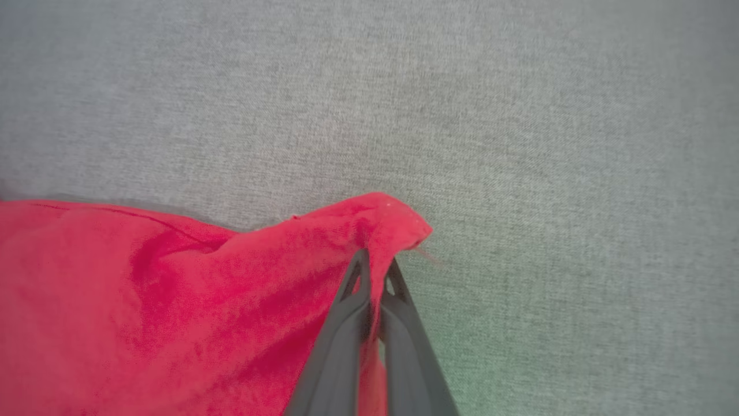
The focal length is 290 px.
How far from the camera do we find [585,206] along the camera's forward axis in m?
0.13

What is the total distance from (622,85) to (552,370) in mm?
146

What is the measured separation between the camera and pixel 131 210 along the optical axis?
0.12 meters

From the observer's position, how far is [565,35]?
0.501 ft

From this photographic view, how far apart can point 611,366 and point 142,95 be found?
0.848ft

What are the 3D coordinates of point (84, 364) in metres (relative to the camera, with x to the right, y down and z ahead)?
(-0.112, 0.061, 0.107)

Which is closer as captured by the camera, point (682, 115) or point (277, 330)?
point (277, 330)

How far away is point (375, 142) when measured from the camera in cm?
13.7

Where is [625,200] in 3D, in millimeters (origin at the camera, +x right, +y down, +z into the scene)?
(120, -4, 131)

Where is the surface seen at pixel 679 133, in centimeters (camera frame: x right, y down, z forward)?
(15.9, -3.8, 13.9)

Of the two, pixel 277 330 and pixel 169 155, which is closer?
pixel 277 330

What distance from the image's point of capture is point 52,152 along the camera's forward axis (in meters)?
0.14

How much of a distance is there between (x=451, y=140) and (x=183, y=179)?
0.13 meters

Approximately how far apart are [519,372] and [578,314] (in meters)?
0.04

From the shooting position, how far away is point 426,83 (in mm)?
144

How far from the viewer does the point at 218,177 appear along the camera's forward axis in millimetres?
135

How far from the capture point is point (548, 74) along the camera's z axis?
146 millimetres

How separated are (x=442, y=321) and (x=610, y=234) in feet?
0.28

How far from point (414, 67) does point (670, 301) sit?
0.528ft

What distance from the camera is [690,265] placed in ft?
0.41

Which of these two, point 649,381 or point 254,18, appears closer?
point 649,381
